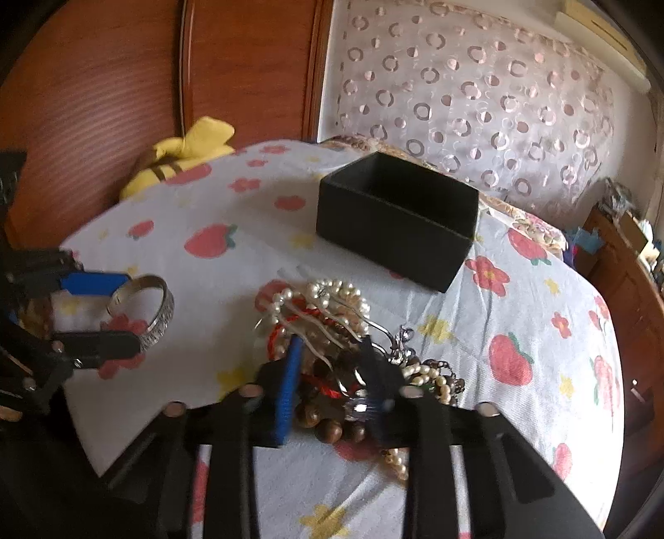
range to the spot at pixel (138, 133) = 20.9 inches
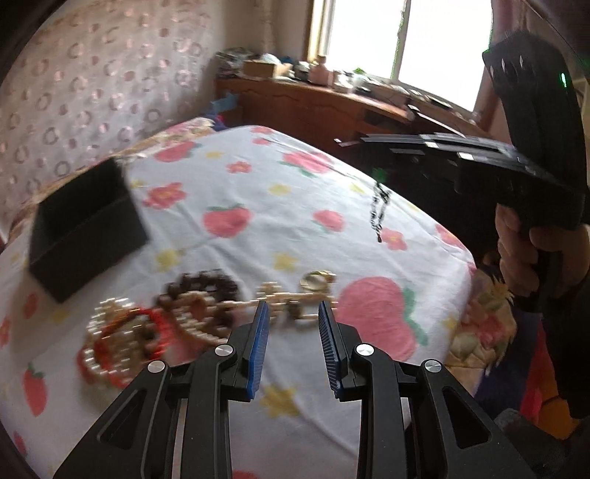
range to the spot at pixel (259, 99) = 58.0 inches
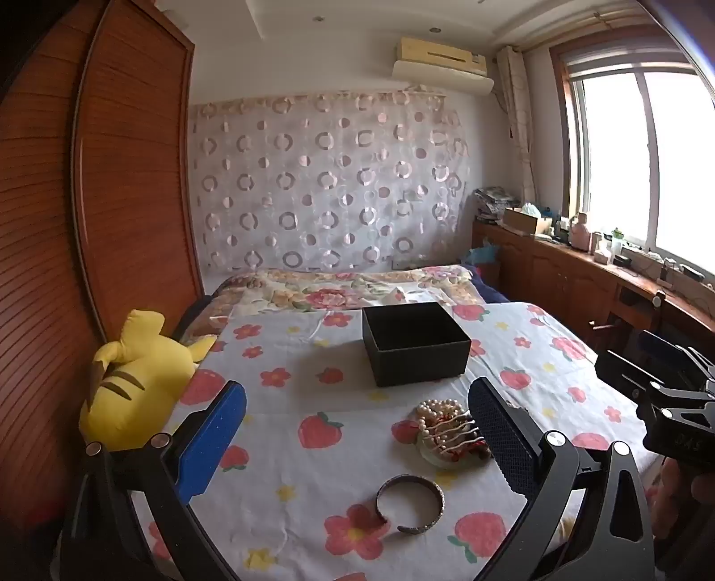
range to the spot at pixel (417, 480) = 8.5 inches
